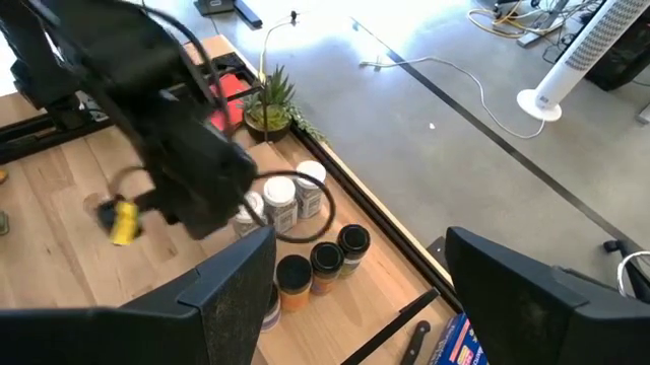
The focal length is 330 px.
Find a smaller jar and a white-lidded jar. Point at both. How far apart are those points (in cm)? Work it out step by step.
Smaller jar: pixel (326, 258), depth ≈ 42.1 cm
White-lidded jar: pixel (280, 202), depth ≈ 46.1 cm
Offset across the image ≈ 9.5 cm
Depth offset = 46.1 - 42.1 = 4.0 cm
Straight-line distance = √(offset across the image² + depth offset²) = √(9.5² + 4.0²) = 10.3 cm
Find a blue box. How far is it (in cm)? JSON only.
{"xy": [459, 351], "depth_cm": 46.6}
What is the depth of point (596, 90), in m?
2.408
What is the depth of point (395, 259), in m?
0.594
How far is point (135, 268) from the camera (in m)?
0.528
